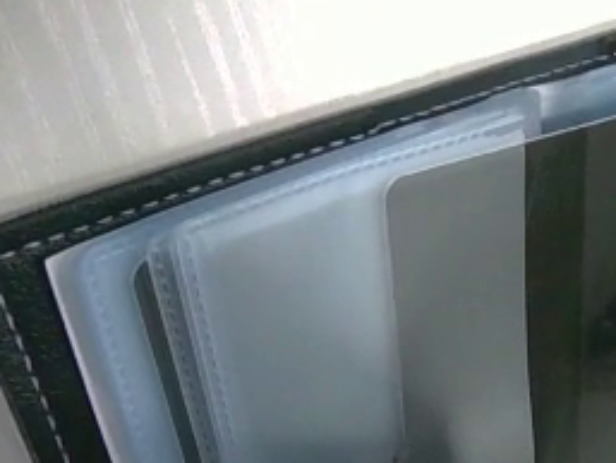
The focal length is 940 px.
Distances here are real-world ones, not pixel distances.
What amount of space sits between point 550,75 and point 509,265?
0.101 feet

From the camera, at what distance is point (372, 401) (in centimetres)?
14.2

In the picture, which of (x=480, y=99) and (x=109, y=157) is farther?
(x=480, y=99)

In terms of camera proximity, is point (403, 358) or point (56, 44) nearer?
point (56, 44)

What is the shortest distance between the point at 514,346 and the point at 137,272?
0.064 metres

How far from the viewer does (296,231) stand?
0.128 meters

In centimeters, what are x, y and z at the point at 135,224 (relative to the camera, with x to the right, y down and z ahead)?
(-2.1, 0.0, 12.0)

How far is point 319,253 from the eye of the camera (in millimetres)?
130

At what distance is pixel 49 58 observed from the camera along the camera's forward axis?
118 mm

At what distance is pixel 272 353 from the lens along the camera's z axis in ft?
0.431

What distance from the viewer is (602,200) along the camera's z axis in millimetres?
149

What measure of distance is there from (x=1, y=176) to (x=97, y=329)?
0.068 ft

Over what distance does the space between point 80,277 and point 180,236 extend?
1.3 cm

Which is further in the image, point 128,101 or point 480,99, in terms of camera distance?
point 480,99

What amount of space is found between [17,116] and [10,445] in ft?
0.141

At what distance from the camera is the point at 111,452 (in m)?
0.127

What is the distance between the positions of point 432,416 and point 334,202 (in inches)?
1.63

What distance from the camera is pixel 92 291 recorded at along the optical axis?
0.119 m

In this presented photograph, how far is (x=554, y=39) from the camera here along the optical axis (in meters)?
0.151

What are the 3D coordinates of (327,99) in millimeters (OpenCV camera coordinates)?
(3, -18, 136)

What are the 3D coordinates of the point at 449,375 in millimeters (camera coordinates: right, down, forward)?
(22, 23, 147)
